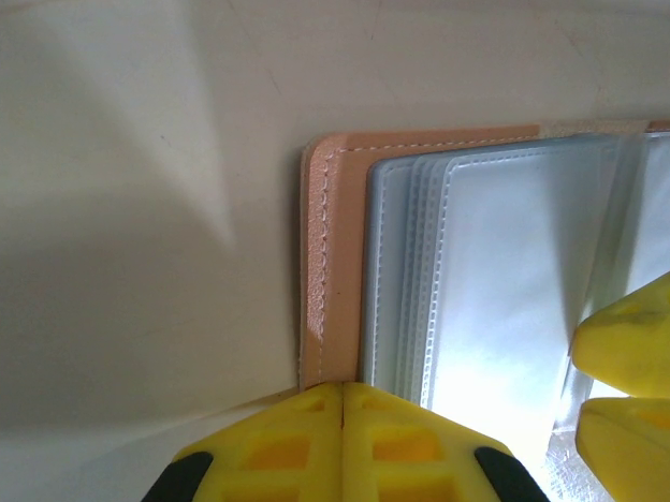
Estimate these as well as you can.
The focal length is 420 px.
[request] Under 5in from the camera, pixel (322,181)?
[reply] yes
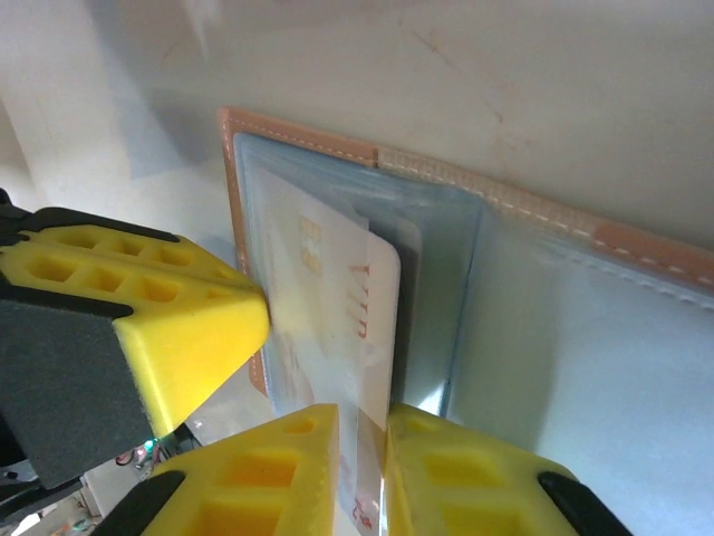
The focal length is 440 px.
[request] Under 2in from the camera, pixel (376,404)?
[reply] no
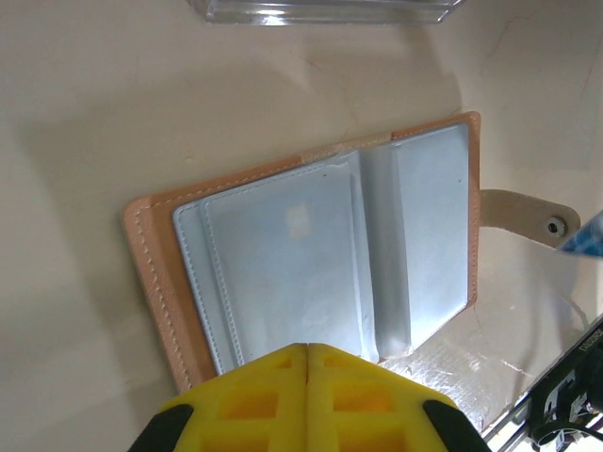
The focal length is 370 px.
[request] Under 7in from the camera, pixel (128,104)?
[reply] yes
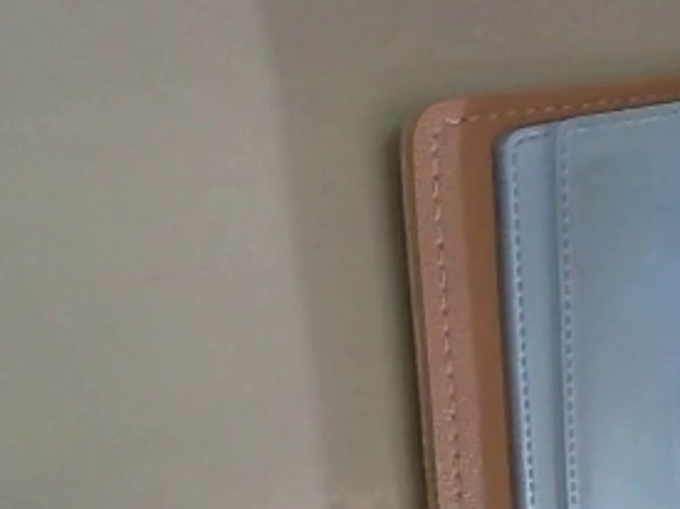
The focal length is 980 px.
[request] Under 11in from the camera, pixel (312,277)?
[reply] yes
